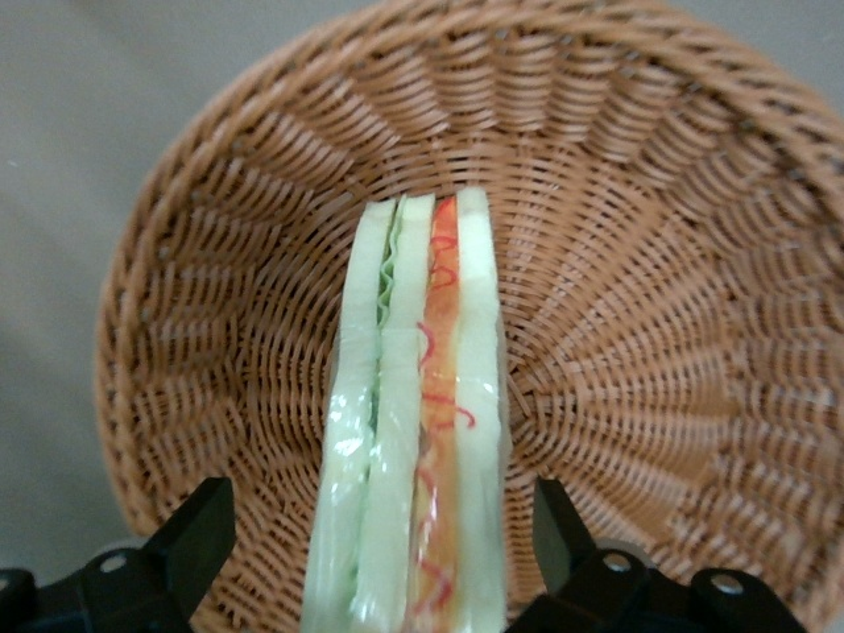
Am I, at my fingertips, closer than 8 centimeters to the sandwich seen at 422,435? Yes.
